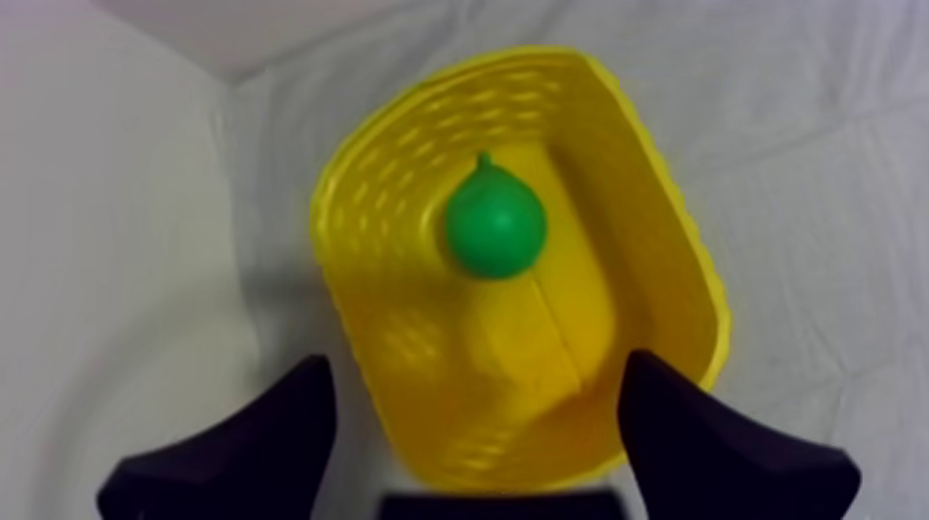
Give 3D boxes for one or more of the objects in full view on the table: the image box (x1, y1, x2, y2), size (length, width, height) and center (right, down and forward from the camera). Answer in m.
yellow plastic basket: [311, 47, 730, 492], [0.237, 0.193, 0.116], [0.035, 0.010, 0.329] m

